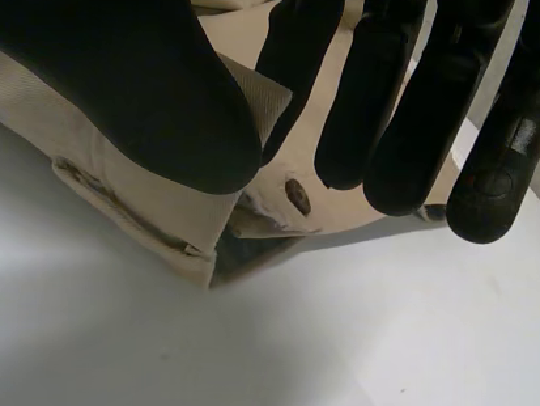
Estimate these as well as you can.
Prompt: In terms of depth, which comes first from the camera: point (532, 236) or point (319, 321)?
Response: Point (319, 321)

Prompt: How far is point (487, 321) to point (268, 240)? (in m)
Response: 0.17m

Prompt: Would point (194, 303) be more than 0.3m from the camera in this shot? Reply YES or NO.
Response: NO

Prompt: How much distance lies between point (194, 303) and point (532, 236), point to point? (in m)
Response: 0.43m

